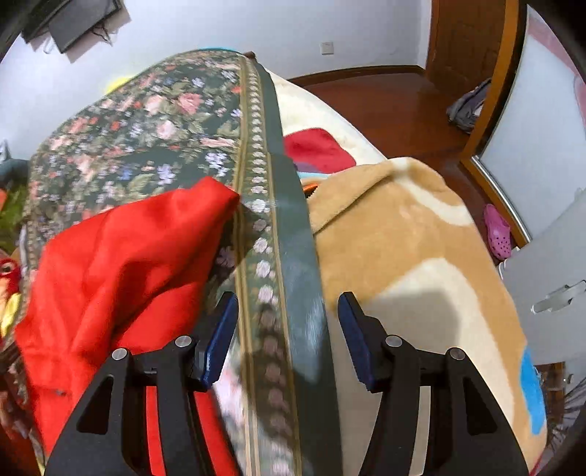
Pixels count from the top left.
viewer distance to pixel (165, 110) (mm): 300
spatial distance the tan blanket at (403, 234) to pixel (332, 278) (mm): 61
the tan blanket at (403, 234)-pixel (321, 137) closer to camera: tan blanket at (403, 234)
pixel (256, 310) z distance from camera (mm): 152
pixel (256, 310) to pixel (321, 137) dist (mm): 231
nearer to lens (pixel (151, 105) / pixel (332, 278)): pixel (332, 278)
3D distance between pixel (151, 105) and pixel (401, 175) (mm): 407
pixel (401, 175) distance from lens (mm): 177
